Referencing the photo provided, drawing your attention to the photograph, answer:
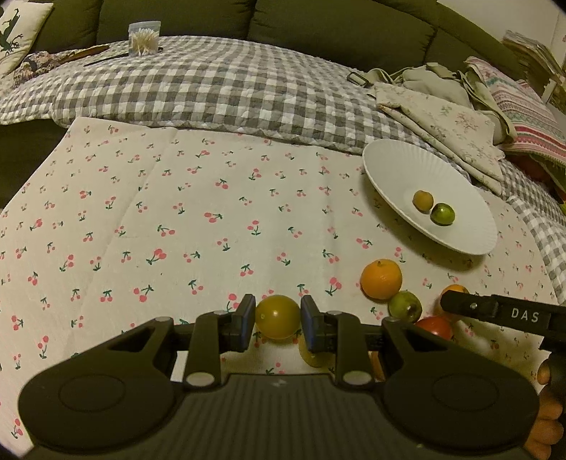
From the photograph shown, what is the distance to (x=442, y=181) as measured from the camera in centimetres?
35.0

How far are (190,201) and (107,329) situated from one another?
0.145 meters

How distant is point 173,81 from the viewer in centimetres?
32.3

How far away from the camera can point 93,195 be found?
0.232 metres

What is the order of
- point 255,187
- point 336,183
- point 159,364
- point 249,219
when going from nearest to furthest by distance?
point 159,364 → point 249,219 → point 255,187 → point 336,183

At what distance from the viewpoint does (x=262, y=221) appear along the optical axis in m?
0.252

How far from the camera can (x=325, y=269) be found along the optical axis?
22.8 cm

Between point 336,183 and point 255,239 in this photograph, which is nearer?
point 255,239

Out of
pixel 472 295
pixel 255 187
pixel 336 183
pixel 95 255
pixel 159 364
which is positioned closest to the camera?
pixel 159 364

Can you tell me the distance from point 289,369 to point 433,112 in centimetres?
57.9

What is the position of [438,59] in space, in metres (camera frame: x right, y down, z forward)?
(0.532, -0.589, 0.657)

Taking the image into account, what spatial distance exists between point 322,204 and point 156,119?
260mm

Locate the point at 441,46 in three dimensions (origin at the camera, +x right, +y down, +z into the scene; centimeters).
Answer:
(54.9, -63.9, 63.3)

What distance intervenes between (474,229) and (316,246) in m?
0.231

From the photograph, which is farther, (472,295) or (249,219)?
(249,219)

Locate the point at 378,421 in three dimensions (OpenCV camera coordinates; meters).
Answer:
(0.021, 0.041, 0.043)

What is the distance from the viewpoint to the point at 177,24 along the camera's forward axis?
1.983 ft

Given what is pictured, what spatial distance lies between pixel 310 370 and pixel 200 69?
1.353 feet

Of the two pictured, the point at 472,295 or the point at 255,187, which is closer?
the point at 472,295

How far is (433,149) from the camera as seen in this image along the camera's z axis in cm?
39.3

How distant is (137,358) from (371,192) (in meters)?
0.318

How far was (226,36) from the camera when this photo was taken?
656 millimetres

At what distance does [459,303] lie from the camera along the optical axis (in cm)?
17.0
